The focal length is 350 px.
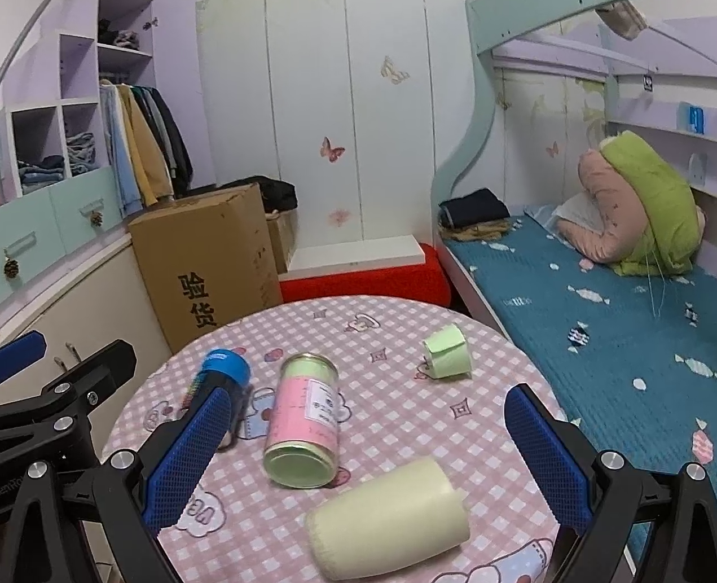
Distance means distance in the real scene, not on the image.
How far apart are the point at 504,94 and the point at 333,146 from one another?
0.955 metres

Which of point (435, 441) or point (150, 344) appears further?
point (150, 344)

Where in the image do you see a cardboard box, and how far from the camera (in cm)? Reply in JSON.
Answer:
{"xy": [207, 263], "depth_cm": 111.0}

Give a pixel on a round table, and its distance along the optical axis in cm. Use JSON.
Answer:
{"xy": [411, 411], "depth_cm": 36.9}

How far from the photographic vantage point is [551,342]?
0.858 metres

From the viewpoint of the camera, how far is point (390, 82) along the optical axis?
149.0 cm

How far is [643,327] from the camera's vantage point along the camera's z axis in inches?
32.28

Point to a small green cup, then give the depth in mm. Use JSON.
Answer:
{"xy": [448, 350], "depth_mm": 382}

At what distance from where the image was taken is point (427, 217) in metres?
1.825

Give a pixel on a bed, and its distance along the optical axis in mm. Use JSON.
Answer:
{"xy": [650, 342], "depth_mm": 748}

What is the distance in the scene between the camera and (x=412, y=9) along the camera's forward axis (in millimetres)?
1301

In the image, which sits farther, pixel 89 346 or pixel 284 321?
pixel 89 346

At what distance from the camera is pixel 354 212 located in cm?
179.8

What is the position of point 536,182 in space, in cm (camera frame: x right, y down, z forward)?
(101.2, -62.0, 172.0)

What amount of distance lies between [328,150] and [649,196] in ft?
4.955

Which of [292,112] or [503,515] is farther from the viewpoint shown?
[292,112]

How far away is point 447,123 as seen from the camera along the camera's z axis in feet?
5.217

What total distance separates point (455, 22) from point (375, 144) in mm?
813

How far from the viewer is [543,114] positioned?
60.44 inches

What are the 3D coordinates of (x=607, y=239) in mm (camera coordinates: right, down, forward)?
(1018, -214, 1140)

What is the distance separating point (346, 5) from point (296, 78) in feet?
1.566
